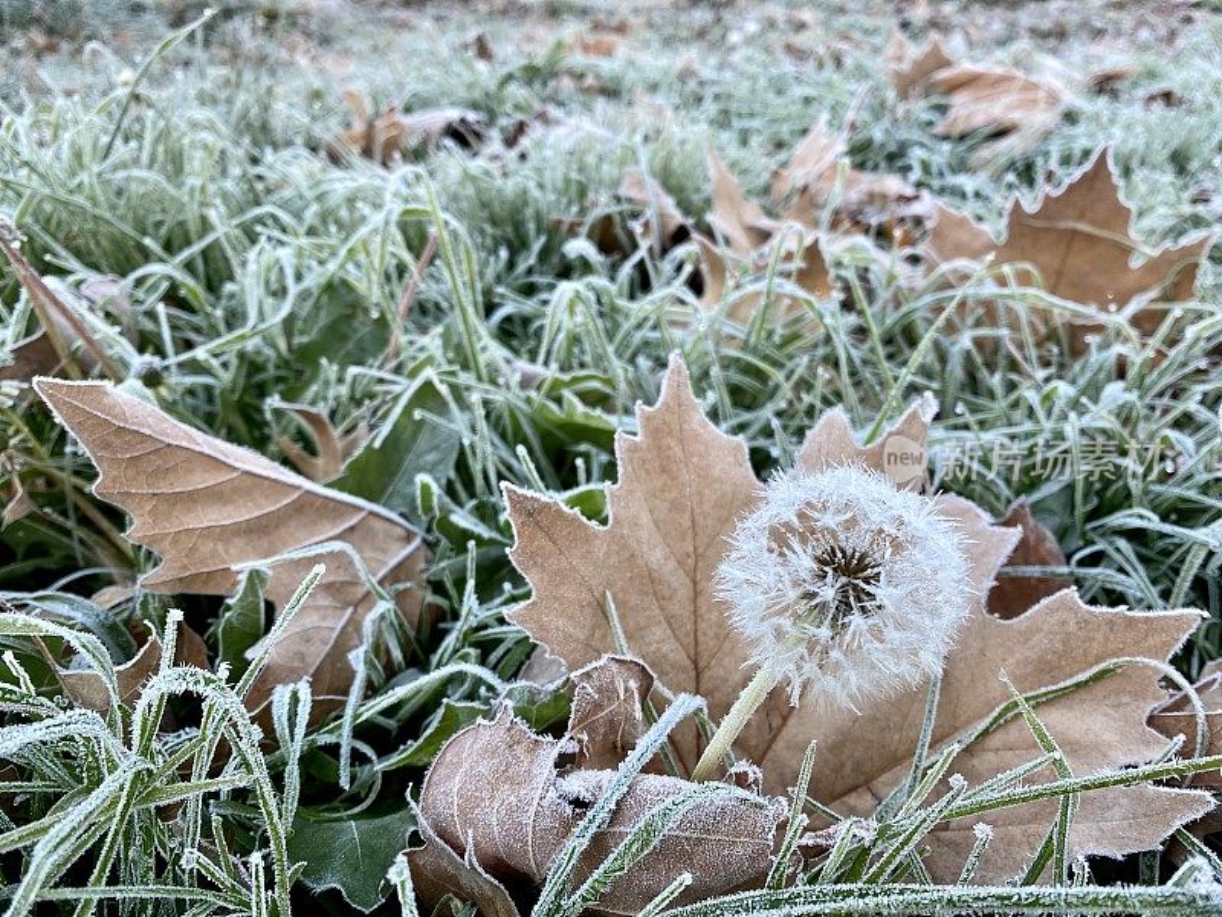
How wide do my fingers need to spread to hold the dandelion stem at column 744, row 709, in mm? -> roughly 3 mm
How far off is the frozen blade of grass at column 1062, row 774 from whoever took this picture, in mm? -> roughly 232 mm
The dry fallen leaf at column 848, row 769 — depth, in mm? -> roughly 260 mm
